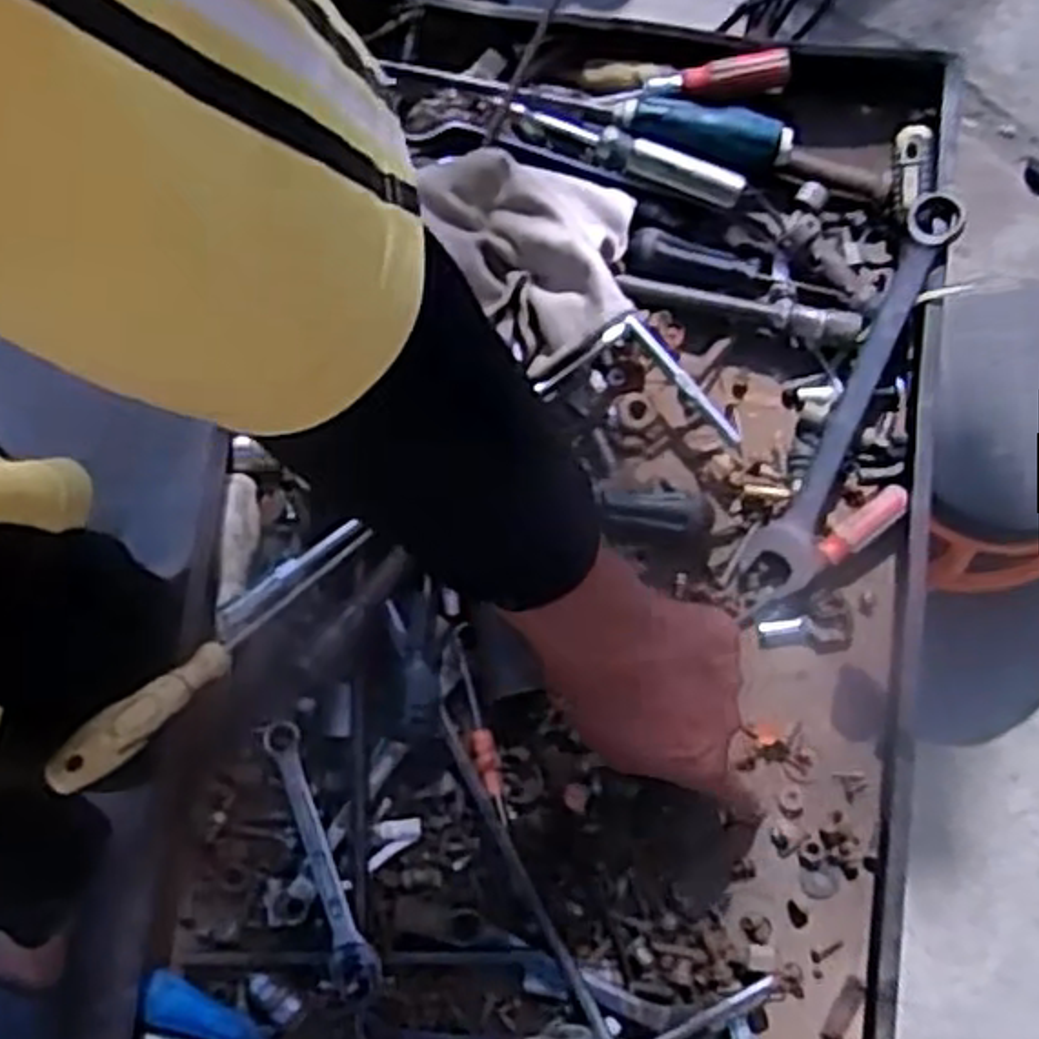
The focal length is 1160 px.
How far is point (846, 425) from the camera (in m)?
0.650
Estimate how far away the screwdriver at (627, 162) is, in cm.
66.1
